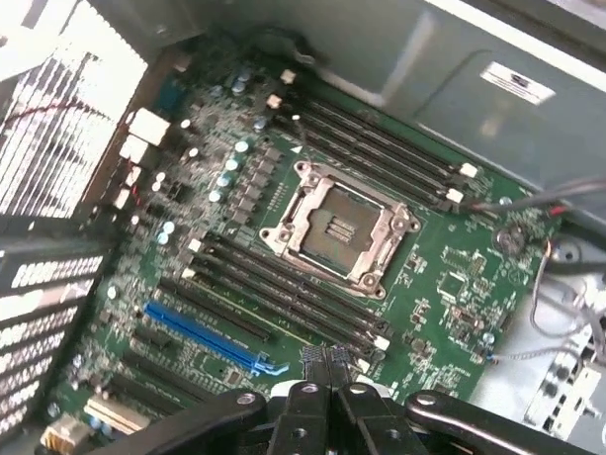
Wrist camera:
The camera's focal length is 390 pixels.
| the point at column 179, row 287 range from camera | 28.5 cm |
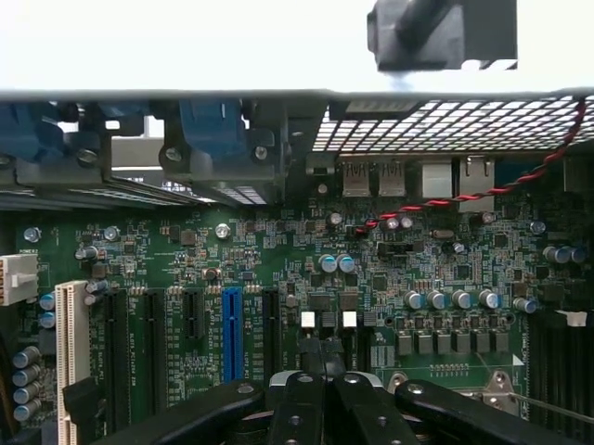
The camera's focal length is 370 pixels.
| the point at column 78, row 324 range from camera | 18.2 cm |
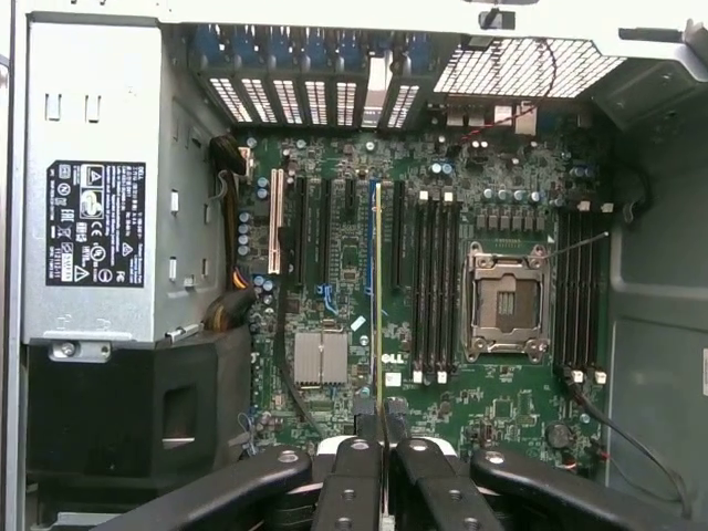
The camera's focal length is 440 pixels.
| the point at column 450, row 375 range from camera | 36.0 cm |
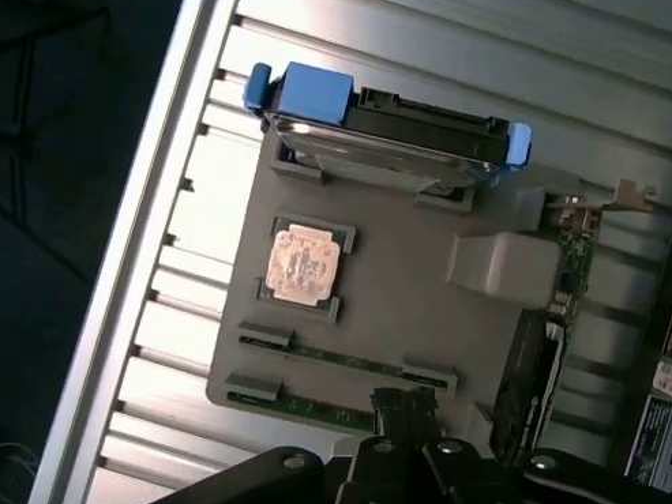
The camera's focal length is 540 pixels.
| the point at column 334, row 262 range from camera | 34.9 cm |
